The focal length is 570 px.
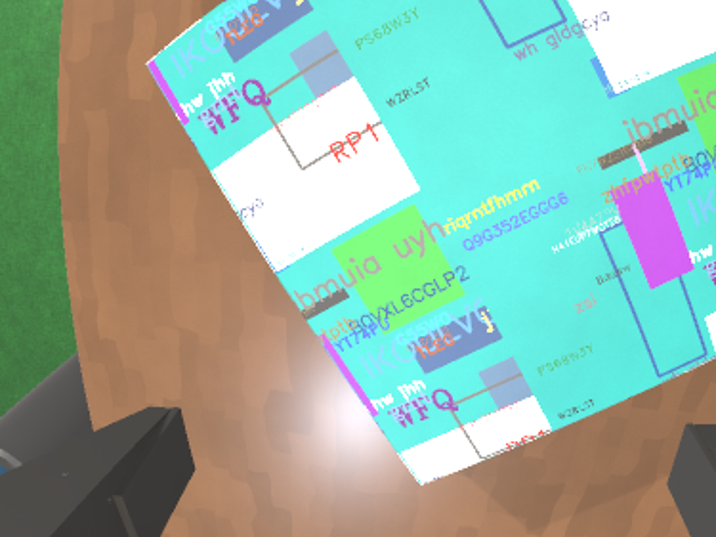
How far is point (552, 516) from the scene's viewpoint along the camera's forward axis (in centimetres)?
26.0

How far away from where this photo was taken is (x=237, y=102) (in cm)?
19.0

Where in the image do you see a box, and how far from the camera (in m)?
(531, 138), 0.175 m

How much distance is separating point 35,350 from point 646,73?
143.0 centimetres

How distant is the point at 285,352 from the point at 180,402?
6.9 cm

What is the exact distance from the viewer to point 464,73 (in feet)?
0.57

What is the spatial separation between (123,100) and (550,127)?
17.9 cm

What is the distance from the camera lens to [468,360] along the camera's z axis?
8.00 inches

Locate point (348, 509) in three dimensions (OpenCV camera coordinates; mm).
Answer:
(-7, 126, 281)

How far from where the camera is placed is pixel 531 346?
0.20 m

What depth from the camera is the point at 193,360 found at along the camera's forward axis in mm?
268

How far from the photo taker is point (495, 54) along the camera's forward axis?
0.556 feet

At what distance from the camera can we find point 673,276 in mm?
178

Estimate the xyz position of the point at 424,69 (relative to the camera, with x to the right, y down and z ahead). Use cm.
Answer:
(2.0, -6.4, 17.5)
